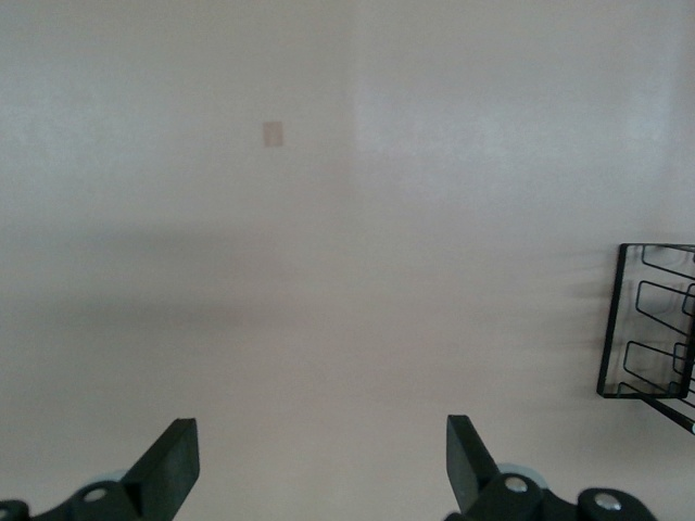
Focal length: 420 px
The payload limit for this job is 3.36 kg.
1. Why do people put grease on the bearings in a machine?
Grease reduces friction and wear so the parts turn smoothly.
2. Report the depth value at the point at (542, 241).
about 22.1 inches
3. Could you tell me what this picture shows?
It shows a mostly bare, pale surface with a small beige square on it, a black wire rack at the right edge and two dark gripper fingers at the bottom.
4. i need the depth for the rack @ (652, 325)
about 23.4 inches
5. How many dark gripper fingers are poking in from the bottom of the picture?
There are two gripper fingers.
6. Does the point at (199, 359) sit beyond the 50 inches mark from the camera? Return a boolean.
false
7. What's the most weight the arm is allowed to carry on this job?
3.36 kg
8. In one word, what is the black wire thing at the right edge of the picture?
Rack
